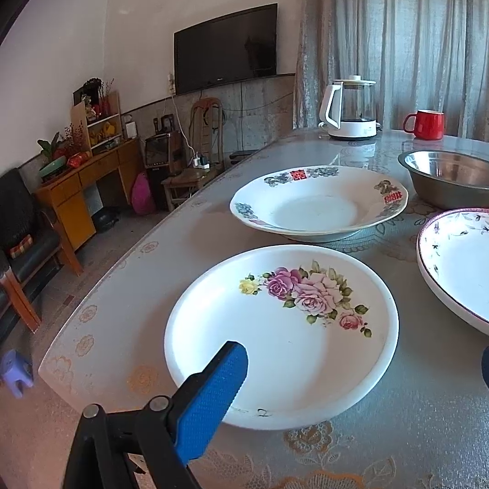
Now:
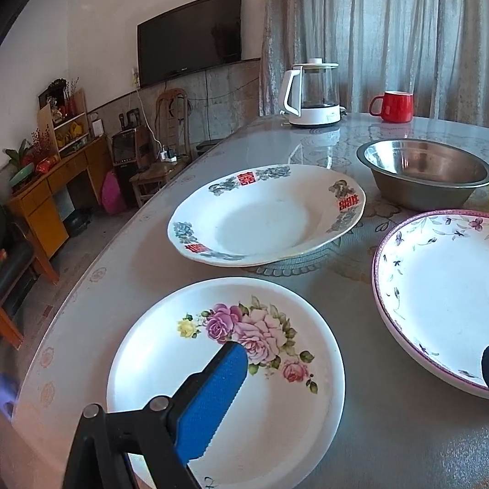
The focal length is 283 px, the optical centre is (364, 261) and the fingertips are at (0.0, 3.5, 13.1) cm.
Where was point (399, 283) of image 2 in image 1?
[438, 261]
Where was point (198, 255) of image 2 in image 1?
[262, 226]
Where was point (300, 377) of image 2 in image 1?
[354, 325]
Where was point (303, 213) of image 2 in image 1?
[351, 206]
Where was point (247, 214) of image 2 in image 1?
[300, 205]
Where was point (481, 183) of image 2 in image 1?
out of view
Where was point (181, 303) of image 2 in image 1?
[243, 265]
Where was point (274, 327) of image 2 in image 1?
[331, 287]
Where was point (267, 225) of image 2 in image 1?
[318, 215]
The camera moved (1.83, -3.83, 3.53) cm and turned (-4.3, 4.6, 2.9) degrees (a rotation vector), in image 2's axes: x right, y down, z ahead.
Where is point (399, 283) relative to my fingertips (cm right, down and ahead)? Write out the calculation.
In image 1: (438, 261)
Lens distortion: small
Corrected for the turn = (438, 261) rotated by (4.3, -4.6, -2.9) degrees = (414, 237)
Disparity in y = 237 - 283 = -46 px
Pixels from centre = 237 - 261 = -24 px
Depth = (focal length × move down - pixels from centre × move ahead) / disparity = (283 × (-3.83) - (-24) × 3.53) / (-46) = (-1083.89 - (-84.72)) / (-46) = -999.17 / (-46) = 21.7 cm
Right of the camera = (x - centre x) × depth / focal length = (399 - 364) × 21.7 / 283 = 2.7 cm
Down from the camera = (y - centre y) × depth / focal length = (283 - 261) × 21.7 / 283 = 1.7 cm
Offset = (right, down, depth) - fingertips = (2.7, 1.7, 21.7) - (0.0, 3.5, 13.1) = (2.7, -1.8, 8.6) cm
Is that point where the fingertips would close? no
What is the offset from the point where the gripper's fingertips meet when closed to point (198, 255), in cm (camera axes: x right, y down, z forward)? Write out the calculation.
In image 1: (262, 226)
Lens distortion: large, but it has little effect on this depth
Corrected for the turn = (262, 226) rotated by (4.3, -4.6, -2.9) degrees = (232, 209)
Disparity in y = 209 - 255 = -46 px
Pixels from centre = 209 - 261 = -52 px
Depth = (focal length × move down - pixels from centre × move ahead) / disparity = (283 × (-3.83) - (-52) × 3.53) / (-46) = (-1083.89 - (-183.56)) / (-46) = -900.33 / (-46) = 19.6 cm
Right of the camera ≈ -13.2 cm
Down from the camera ≈ -0.5 cm
Offset = (right, down, depth) - fingertips = (-13.2, -0.5, 19.6) - (0.0, 3.5, 13.1) = (-13.2, -4.0, 6.5) cm
Is that point where the fingertips would close? no
